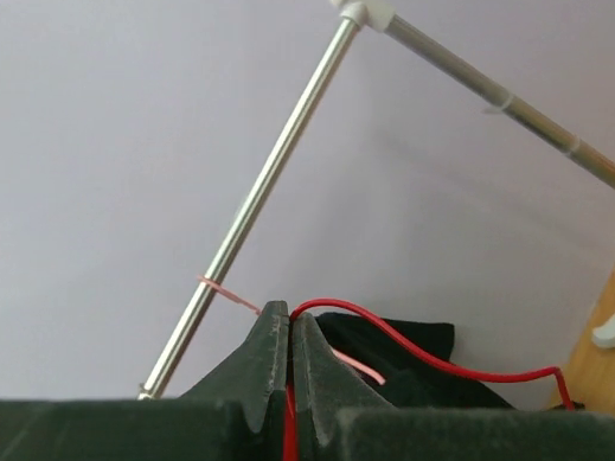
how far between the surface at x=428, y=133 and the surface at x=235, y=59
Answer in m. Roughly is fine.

0.29 meters

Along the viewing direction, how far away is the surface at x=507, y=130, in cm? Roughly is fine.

76 centimeters

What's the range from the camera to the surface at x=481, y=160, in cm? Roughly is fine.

75 centimeters

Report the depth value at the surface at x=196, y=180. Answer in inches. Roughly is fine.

26 inches

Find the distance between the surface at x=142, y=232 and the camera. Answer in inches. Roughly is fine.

26 inches

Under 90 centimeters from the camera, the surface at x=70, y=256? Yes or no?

yes

